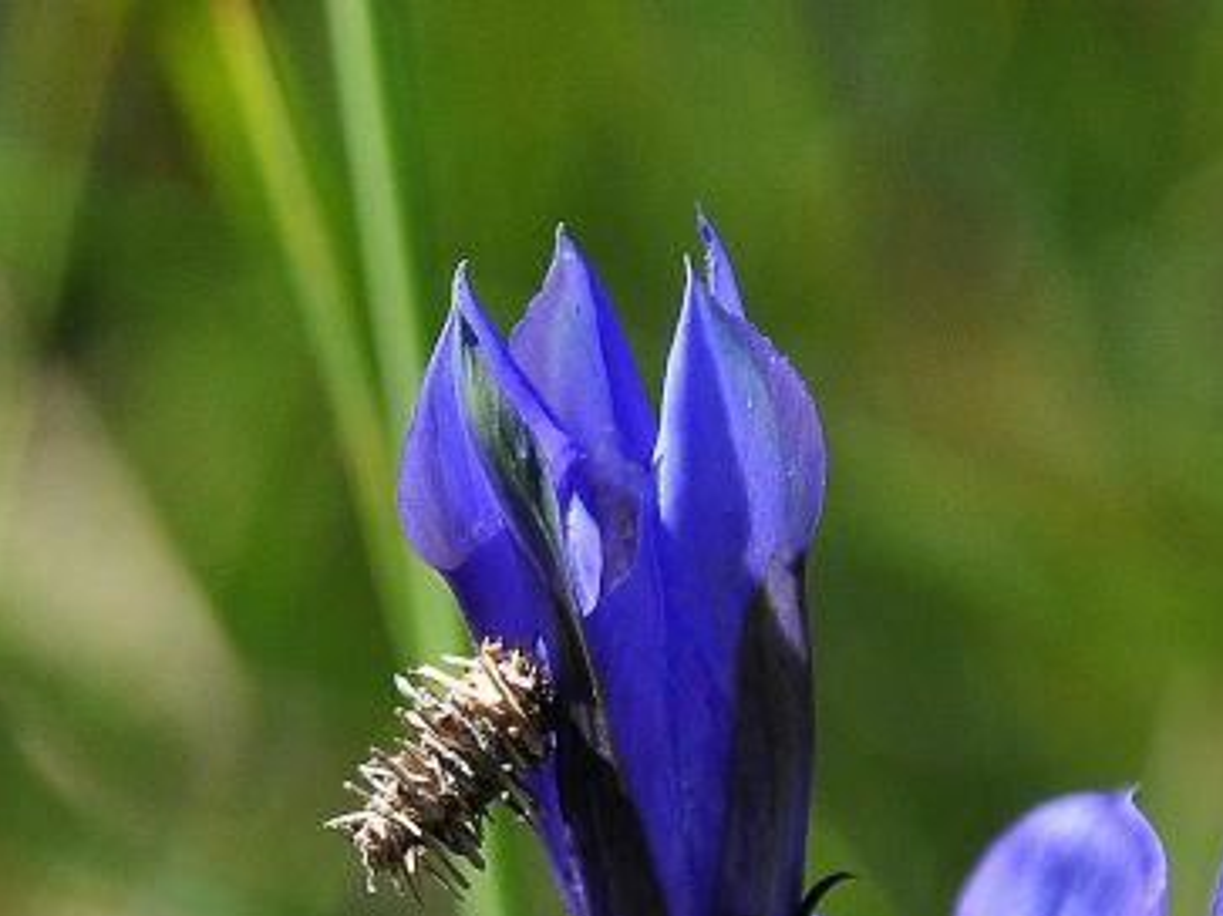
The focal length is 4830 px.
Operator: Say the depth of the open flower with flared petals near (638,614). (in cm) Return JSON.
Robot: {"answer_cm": 18}
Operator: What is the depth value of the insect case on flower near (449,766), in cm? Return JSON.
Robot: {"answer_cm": 18}
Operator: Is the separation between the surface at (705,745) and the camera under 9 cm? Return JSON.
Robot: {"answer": false}
